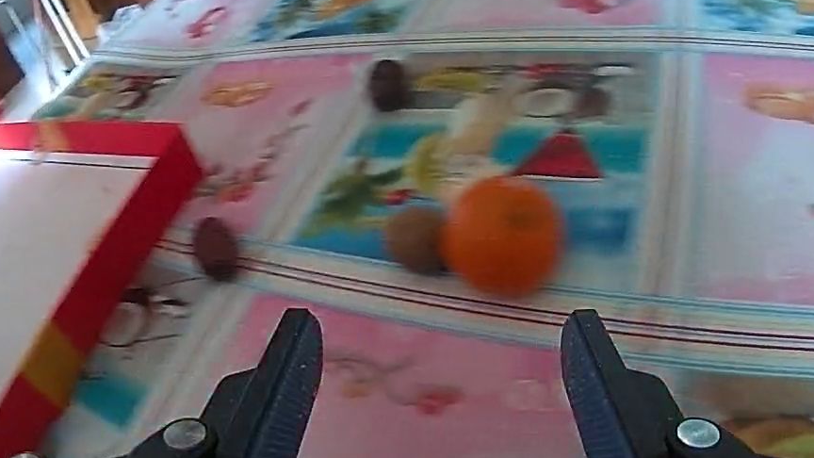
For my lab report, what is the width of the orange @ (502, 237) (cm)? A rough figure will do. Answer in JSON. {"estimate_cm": 3}
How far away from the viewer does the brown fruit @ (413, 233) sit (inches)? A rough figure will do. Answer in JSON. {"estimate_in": 7}
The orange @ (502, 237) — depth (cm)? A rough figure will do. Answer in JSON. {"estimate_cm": 16}
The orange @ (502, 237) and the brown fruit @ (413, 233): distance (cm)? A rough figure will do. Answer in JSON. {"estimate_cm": 3}
